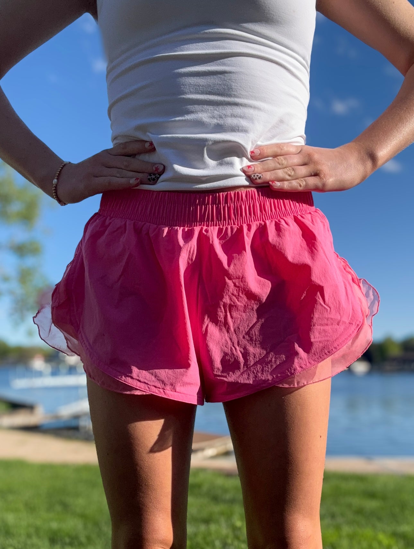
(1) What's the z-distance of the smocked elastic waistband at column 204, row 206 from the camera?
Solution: The depth is 1011 mm.
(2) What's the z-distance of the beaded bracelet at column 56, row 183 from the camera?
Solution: The depth is 1128 mm.
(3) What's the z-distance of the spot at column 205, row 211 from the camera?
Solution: The depth is 1010 mm.
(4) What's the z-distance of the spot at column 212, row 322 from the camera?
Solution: The depth is 978 mm.
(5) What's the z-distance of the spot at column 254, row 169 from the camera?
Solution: The depth is 1002 mm.
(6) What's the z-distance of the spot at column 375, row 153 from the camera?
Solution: The depth is 1087 mm.
